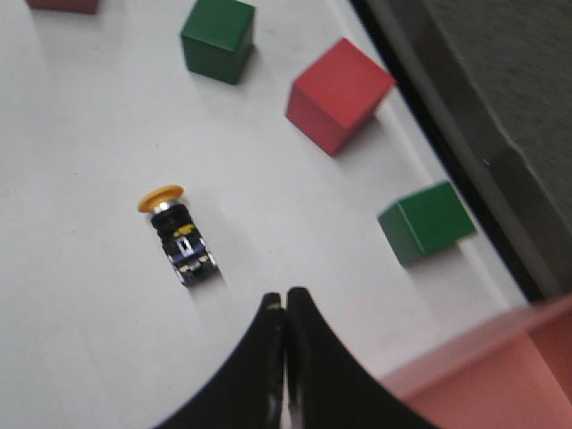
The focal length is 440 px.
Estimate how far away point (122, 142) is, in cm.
37.9
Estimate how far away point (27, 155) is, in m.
0.37
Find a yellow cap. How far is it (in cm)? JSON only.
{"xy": [164, 194], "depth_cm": 33.4}
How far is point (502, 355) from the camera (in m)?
0.35
